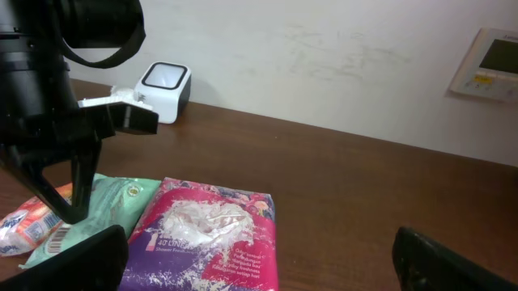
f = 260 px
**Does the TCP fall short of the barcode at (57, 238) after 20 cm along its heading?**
Nope

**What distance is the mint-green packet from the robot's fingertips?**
23.6 cm, roughly.

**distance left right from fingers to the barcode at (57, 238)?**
Best guess: 17.8 cm to the left.

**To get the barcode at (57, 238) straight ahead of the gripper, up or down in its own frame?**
It's down in the gripper's frame.

